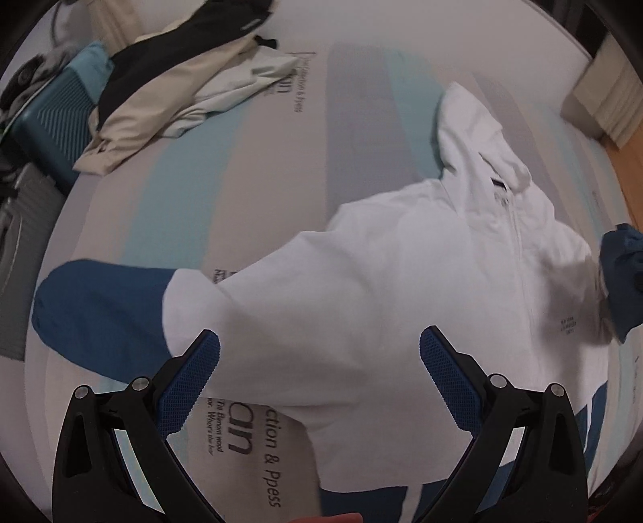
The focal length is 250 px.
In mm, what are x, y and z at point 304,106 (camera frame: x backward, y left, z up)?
(-383, 26, 286)

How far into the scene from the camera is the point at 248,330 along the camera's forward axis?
0.633ft

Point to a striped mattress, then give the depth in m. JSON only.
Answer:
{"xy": [240, 169], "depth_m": 0.326}

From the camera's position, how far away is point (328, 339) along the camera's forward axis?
0.214 meters

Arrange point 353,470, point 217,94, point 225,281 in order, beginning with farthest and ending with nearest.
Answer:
point 217,94
point 225,281
point 353,470

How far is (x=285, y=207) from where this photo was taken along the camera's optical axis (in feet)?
0.991

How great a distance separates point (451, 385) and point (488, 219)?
1.043 feet

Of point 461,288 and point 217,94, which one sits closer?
point 461,288

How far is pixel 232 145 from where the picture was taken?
34.6cm

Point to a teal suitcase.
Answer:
(52, 120)

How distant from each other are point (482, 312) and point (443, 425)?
140 millimetres

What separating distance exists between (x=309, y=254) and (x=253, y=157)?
196mm

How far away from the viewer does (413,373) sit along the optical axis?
21.3cm

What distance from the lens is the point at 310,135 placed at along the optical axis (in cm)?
35.6

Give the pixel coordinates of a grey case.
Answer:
(16, 257)

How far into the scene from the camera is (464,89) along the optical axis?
367mm

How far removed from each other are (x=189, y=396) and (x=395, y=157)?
0.384 m

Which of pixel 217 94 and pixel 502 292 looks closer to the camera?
pixel 502 292

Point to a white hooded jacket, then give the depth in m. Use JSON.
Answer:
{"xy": [402, 274], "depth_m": 0.260}

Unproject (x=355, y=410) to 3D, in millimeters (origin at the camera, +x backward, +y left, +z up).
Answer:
(-195, -33, -131)

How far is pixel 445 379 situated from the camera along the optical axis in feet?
0.259
